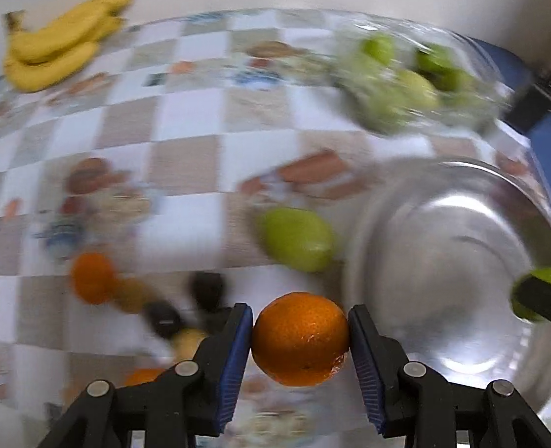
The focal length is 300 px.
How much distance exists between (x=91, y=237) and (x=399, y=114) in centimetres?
28.6

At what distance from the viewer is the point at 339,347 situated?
0.105 m

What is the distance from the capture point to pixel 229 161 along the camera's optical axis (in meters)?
0.251

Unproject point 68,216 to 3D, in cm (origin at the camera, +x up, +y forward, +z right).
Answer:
(0.8, 22.7, -18.6)

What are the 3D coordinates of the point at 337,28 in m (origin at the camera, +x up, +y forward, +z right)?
(0.265, 0.344, 0.079)

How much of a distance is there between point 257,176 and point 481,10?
0.509m

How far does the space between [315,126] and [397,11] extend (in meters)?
0.310

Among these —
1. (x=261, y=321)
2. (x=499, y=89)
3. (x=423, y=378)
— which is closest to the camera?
(x=423, y=378)

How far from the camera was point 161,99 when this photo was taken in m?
0.282

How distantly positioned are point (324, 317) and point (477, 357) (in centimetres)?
17.7

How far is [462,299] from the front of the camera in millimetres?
205

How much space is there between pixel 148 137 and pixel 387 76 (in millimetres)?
240

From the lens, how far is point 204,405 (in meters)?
0.066

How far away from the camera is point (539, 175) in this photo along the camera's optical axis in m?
0.264

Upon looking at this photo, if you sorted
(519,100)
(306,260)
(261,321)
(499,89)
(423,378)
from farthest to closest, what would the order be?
(499,89), (519,100), (306,260), (261,321), (423,378)

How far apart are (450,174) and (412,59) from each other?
187 millimetres

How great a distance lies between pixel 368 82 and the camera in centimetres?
25.1

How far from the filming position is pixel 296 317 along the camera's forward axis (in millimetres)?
107

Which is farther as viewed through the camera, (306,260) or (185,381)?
(306,260)

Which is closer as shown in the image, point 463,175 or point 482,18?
point 463,175

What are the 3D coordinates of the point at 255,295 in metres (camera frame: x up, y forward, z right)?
(-0.049, 0.207, -0.014)

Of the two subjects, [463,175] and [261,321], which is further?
[463,175]

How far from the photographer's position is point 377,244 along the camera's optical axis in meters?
0.208
